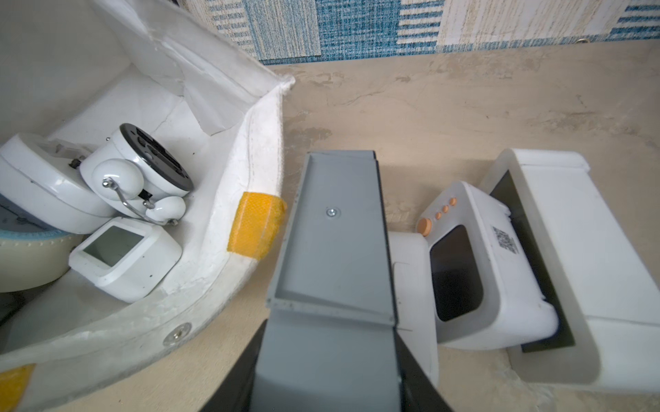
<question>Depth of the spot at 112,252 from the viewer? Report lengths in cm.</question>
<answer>18.9 centimetres</answer>
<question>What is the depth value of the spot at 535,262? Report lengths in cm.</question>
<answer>14.1 centimetres</answer>
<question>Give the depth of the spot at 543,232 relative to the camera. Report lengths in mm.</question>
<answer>136 millimetres</answer>
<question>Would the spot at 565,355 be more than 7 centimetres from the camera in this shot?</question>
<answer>yes</answer>
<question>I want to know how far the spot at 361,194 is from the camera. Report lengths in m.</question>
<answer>0.117 metres</answer>
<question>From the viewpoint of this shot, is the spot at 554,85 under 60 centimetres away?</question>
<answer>yes</answer>
